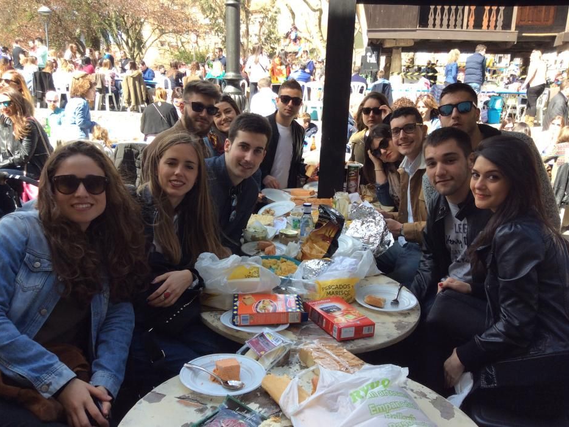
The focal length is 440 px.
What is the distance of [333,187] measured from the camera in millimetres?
4438

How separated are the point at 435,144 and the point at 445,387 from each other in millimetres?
1498

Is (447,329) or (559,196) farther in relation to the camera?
(559,196)

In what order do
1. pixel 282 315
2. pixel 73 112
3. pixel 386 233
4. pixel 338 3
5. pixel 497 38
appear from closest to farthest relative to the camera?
pixel 282 315 < pixel 386 233 < pixel 338 3 < pixel 73 112 < pixel 497 38

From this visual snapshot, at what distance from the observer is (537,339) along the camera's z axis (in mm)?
1920

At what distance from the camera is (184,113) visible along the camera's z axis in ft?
14.0

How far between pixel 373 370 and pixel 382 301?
0.89 meters

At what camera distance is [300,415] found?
1365mm

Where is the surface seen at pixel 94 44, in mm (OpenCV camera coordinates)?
(-12964, -11526, 29778)

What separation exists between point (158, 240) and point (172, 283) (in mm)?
366

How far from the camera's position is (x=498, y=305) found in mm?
2021

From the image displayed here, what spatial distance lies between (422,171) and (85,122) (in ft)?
21.1

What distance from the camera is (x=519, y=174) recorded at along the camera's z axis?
6.64 ft

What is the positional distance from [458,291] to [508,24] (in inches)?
840

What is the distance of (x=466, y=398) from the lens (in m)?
2.01

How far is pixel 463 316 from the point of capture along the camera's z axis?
2.26 metres

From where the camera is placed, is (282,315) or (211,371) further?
(282,315)

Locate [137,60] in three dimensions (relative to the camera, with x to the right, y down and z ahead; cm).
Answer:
(-997, -1036, 2955)

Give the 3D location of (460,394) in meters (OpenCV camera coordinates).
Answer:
(0.82, 0.84, 2.02)

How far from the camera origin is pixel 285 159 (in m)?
5.03

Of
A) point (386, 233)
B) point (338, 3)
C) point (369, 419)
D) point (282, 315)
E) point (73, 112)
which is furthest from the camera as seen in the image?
point (73, 112)

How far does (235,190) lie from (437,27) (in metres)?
19.0
